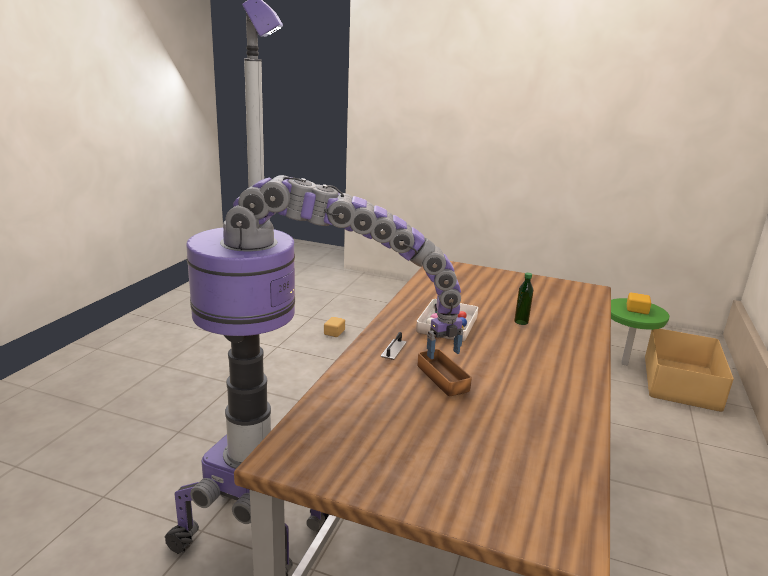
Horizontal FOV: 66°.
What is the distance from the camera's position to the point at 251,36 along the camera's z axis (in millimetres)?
1798

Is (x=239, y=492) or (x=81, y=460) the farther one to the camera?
(x=81, y=460)

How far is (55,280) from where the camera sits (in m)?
3.984

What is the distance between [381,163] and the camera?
4.805m

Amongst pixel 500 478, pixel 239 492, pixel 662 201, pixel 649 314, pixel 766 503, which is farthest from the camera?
pixel 662 201

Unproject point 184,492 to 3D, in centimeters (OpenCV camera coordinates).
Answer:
(-74.7, 76.6, 220.7)

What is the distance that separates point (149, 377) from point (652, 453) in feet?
9.130

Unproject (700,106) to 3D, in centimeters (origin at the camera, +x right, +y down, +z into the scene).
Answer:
(210.2, -120.5, 391.1)

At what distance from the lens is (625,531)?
98.11 inches

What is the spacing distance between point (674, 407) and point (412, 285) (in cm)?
179.8

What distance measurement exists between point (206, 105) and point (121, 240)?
148.6 cm

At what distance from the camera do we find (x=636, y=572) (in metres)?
2.295

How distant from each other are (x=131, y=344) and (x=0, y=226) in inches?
40.57

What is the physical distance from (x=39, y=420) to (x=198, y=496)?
1392mm

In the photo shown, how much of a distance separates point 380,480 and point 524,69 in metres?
3.516

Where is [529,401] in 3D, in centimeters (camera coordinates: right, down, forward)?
(47.4, 37.0, 192.0)

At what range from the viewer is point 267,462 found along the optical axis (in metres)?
1.579

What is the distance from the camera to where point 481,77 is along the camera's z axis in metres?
4.316

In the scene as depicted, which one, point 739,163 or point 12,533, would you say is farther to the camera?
point 739,163

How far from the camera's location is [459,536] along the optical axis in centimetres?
137.1

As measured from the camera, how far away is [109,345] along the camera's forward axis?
3754mm

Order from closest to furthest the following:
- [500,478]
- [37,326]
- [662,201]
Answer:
[500,478], [37,326], [662,201]
